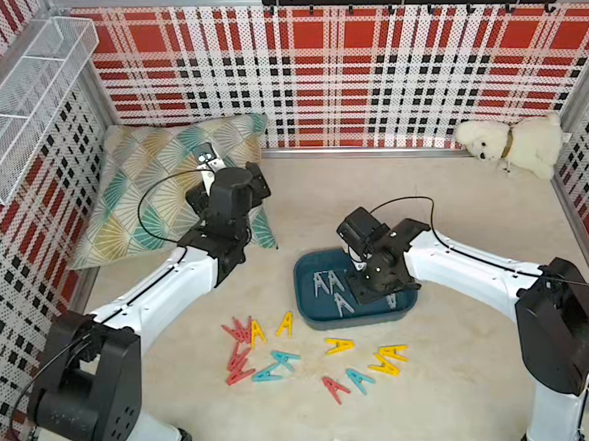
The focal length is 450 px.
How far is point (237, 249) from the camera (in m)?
0.66
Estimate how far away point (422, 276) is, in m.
0.64
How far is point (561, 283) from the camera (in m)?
0.53
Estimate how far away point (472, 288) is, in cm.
56.7
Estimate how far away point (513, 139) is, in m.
1.16
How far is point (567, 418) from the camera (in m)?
0.57
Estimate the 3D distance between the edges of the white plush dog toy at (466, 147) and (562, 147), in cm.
23.0
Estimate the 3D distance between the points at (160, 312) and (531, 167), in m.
1.00
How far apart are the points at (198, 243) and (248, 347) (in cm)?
34.8
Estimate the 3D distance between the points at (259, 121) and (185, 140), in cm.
22.3
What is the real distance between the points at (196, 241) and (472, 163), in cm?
84.3
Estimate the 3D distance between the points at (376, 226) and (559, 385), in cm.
33.1
